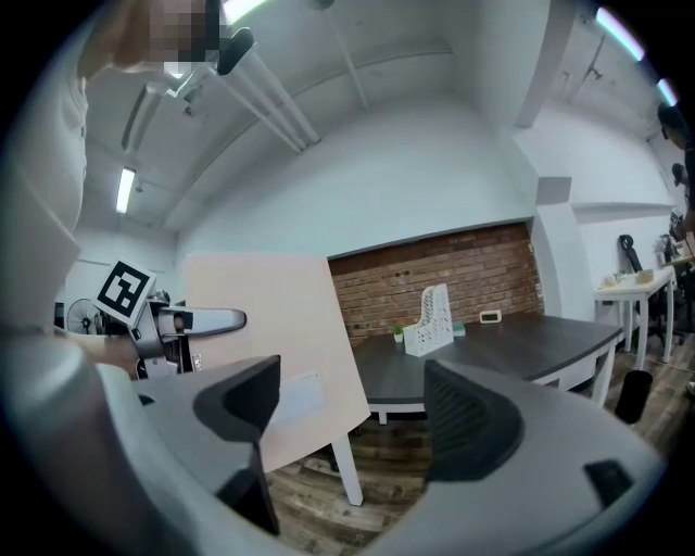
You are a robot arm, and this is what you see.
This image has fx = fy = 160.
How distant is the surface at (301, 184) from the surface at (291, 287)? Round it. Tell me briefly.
approx 1.57 m
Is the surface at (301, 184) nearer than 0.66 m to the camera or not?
nope
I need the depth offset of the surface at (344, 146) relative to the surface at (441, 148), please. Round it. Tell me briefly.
Roughly 0.31 m.
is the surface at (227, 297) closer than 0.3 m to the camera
yep
